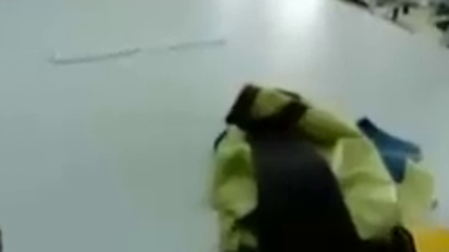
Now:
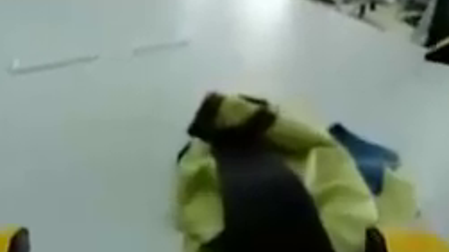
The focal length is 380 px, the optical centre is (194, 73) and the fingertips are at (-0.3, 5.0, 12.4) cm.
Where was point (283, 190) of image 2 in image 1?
[312, 176]
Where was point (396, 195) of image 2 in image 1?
[416, 184]
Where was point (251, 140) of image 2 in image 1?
[284, 128]
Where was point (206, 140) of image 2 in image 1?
[242, 127]
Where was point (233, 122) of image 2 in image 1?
[267, 112]
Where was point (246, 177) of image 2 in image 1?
[278, 162]
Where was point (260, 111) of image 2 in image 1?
[292, 102]
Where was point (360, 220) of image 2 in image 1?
[381, 203]
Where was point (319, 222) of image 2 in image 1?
[343, 205]
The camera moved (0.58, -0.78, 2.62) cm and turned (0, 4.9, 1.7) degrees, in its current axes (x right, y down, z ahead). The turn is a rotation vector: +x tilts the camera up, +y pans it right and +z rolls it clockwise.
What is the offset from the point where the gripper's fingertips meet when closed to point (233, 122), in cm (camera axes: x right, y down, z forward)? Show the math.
In image 1: (267, 112)
Lens distortion: small
Corrected for the turn = (267, 112) rotated by (0, -4.9, -1.7) degrees = (235, 110)
Parallax in y = 110 - 122 = -12 px
Pixels from centre = 110 - 73 = 37 px
Depth = (focal length * move down - pixels from centre * move ahead) / parallax = (380 * (-0.78) - 37 * 2.62) / (-12) = (-296.4 - 96.94) / (-12) = -393.34 / (-12) = 32.8 cm
Right of the camera = (x - centre x) * depth / focal length = (233 - 194) * 32.8 / 380 = 3.4 cm
Down from the camera = (y - centre y) * depth / focal length = (122 - 73) * 32.8 / 380 = 4.2 cm
Offset = (right, down, depth) - fingertips = (3.4, 4.2, 32.8) - (-0.3, 5.0, 12.4) = (3.7, -0.8, 20.4) cm
Between the fingers? no
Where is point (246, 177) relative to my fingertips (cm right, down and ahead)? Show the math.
In image 1: (278, 162)
Lens distortion: small
Corrected for the turn = (278, 162) rotated by (0, -4.9, -1.7) degrees = (247, 159)
Parallax in y = 159 - 177 = -18 px
Pixels from centre = 159 - 73 = 86 px
Depth = (focal length * move down - pixels from centre * move ahead) / parallax = (380 * (-0.78) - 86 * 2.62) / (-18) = (-296.4 - 225.32) / (-18) = -521.72 / (-18) = 29.0 cm
Right of the camera: about 4.1 cm
Down from the camera: about 8.2 cm
Offset = (right, down, depth) - fingertips = (4.1, 8.2, 29.0) - (-0.3, 5.0, 12.4) = (4.4, 3.2, 16.6) cm
Between the fingers? no
